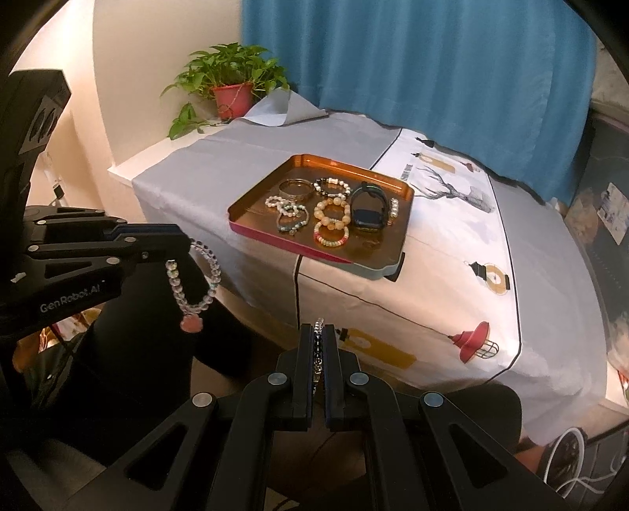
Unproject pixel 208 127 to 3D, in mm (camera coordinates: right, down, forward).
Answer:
(-368, -480, 680)

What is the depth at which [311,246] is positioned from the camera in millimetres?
317

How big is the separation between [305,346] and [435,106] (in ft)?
2.679

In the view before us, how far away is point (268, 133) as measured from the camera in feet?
2.000

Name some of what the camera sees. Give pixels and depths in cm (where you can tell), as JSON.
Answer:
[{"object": "dark-and-silver bead bracelet", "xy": [317, 354]}, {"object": "dark watch", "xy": [368, 207], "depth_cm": 38.2}]

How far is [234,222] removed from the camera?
13.56 inches

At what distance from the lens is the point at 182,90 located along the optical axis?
0.575 m

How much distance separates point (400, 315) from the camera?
0.272m

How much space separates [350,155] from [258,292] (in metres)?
0.377

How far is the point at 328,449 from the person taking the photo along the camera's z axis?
0.550 meters

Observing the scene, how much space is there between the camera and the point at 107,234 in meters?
0.108

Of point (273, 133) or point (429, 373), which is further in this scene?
point (273, 133)

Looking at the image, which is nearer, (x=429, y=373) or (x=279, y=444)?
(x=429, y=373)

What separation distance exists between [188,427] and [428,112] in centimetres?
88.4

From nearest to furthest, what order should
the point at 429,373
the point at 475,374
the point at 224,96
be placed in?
1. the point at 475,374
2. the point at 429,373
3. the point at 224,96

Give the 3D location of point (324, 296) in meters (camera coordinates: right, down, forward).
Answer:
(0.012, 0.040, 0.315)

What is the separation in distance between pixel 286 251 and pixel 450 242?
25.4cm

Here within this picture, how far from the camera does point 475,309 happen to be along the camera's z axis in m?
0.260
